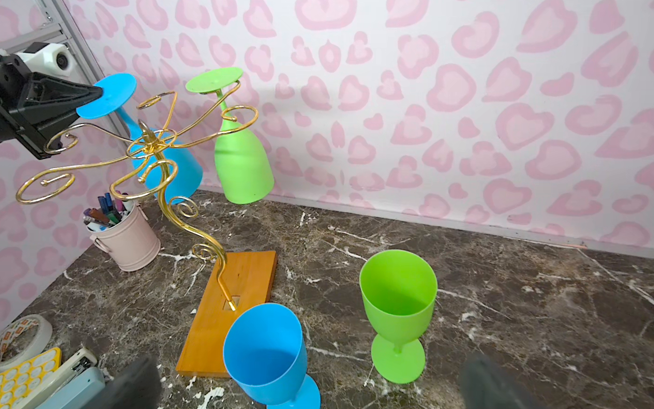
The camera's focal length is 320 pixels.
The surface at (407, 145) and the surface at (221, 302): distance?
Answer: 42.3 cm.
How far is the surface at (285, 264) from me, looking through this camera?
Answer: 60.8 cm.
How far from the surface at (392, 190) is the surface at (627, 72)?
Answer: 36.9 cm.
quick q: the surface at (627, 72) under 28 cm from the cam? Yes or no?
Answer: No.
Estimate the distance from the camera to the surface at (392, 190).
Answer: 66.2 cm.
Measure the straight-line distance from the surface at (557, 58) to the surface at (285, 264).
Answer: 51.5 cm.
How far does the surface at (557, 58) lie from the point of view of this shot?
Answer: 43.5 cm.
